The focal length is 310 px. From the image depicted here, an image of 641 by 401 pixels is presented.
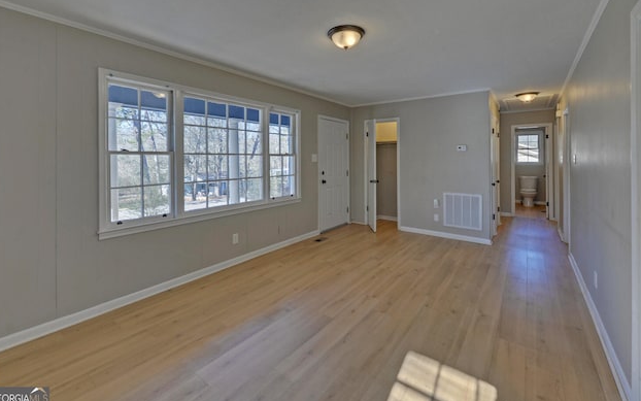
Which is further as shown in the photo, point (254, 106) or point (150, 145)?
point (254, 106)

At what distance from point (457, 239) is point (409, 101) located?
8.62 feet

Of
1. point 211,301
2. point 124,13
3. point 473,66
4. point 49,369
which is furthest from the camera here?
point 473,66

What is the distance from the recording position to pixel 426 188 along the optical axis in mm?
5650

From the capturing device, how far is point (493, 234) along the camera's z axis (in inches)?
209

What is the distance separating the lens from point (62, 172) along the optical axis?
249cm

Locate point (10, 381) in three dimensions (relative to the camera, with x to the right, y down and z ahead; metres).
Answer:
(-1.91, 1.12, 1.88)

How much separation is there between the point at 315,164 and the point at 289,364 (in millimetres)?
3868

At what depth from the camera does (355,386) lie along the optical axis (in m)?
1.83

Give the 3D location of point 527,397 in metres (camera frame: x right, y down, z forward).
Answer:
(1.15, 1.10, 1.72)

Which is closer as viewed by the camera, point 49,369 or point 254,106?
point 49,369

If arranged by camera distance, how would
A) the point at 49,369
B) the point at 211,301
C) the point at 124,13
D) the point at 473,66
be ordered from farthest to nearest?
the point at 473,66 > the point at 211,301 > the point at 124,13 > the point at 49,369

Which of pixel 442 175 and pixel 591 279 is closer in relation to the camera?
pixel 591 279

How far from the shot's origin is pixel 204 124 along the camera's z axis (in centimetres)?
361

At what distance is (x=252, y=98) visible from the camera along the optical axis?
4191 millimetres

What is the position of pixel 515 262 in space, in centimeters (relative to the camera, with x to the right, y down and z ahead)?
(258, 82, 407)

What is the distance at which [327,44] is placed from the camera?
3.08 m

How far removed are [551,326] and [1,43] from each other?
184 inches

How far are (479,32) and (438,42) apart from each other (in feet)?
1.19

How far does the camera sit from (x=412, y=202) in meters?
5.82

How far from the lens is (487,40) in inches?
118

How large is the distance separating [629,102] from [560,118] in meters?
4.59

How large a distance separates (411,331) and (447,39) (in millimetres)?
2674
